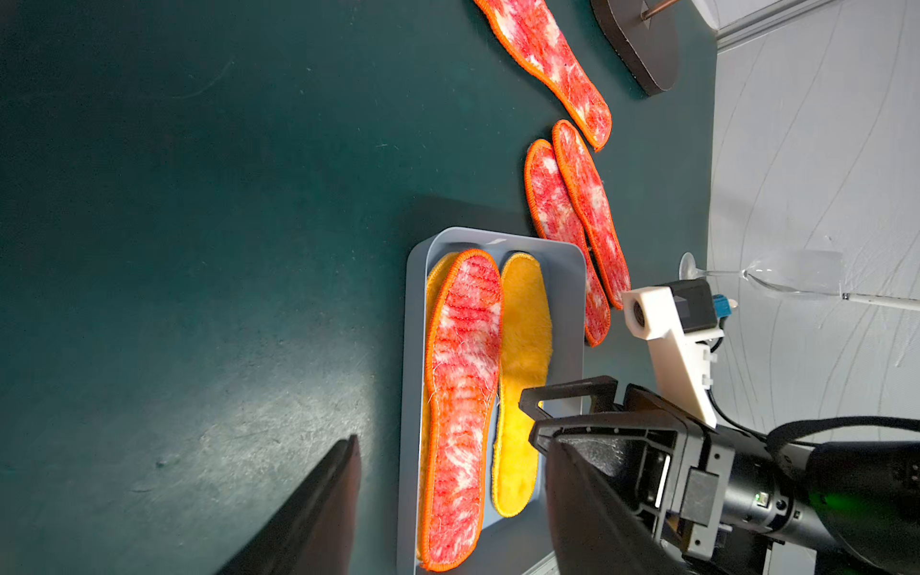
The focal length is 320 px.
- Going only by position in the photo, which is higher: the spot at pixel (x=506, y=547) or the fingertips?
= The fingertips.
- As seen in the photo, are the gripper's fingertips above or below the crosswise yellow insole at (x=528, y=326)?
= Below.
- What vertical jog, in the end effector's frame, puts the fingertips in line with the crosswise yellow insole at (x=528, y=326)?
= 91 mm down.
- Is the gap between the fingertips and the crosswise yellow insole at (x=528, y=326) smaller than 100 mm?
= No.
